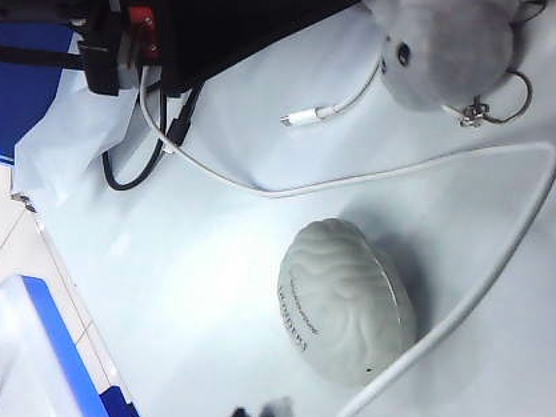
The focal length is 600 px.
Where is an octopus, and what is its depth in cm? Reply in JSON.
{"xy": [455, 20], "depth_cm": 24.3}
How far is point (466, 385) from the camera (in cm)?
24.9
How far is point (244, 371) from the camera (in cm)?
32.3
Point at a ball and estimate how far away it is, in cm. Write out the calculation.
Location: (343, 300)
Endpoints: (292, 242), (390, 364)
Size in the image = √((390 - 292)² + (364 - 242)²) = 156 px
Physical size ≈ 6.6 cm
Depth = focal length × physical size / size in the image = 600 × 6.6 / 156 = 25.4 cm
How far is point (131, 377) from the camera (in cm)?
37.8
